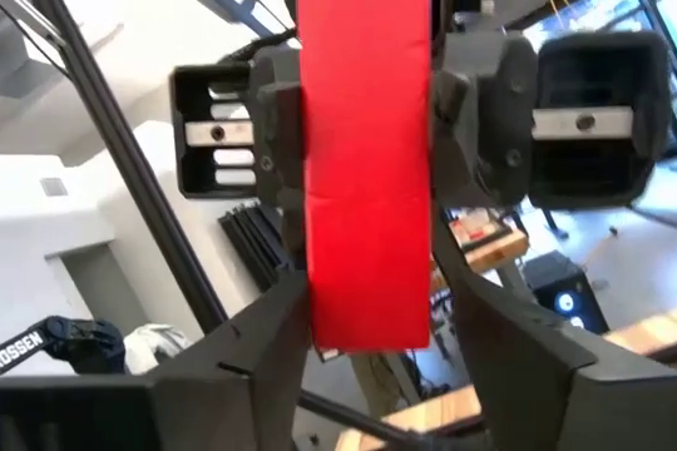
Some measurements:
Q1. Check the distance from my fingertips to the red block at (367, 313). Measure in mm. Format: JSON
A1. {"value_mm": 11}

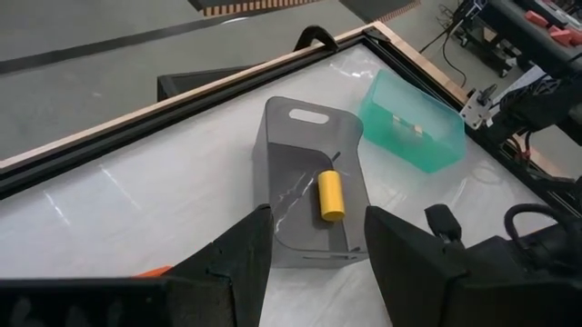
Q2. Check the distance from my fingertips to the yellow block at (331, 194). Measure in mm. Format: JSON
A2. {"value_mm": 267}

